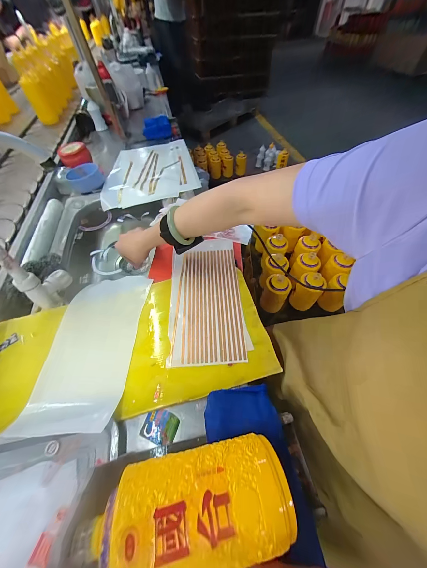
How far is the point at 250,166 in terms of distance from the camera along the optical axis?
189.1 centimetres

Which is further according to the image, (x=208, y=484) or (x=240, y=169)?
(x=240, y=169)

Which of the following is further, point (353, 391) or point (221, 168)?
point (221, 168)

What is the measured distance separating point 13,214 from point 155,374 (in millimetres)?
672

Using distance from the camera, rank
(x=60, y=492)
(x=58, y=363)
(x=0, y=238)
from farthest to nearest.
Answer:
1. (x=0, y=238)
2. (x=58, y=363)
3. (x=60, y=492)

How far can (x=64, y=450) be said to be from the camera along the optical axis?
11.71 inches

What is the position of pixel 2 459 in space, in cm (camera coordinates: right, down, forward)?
(-30.8, 25.7, 29.2)

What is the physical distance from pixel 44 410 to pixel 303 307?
793 millimetres

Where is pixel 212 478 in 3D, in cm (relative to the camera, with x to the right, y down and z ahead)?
(-0.1, 17.7, 18.1)

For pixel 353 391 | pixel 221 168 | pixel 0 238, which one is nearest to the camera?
pixel 353 391

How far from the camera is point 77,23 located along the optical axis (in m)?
0.671

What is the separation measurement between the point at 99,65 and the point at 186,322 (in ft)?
4.649

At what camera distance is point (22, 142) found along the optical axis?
33.1 centimetres

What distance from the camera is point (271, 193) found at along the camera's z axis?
11.05 inches

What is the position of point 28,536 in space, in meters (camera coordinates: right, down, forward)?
(-0.231, 0.316, 0.250)

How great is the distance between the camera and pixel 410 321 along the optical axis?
0.170m

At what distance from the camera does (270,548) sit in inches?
6.47

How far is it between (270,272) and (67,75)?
1.782 metres

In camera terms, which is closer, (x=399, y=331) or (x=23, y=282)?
(x=399, y=331)

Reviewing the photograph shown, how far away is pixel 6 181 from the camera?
69.7 cm

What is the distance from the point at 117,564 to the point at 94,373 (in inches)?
9.75

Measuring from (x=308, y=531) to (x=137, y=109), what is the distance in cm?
164.3

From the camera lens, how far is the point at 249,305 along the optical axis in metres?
0.404
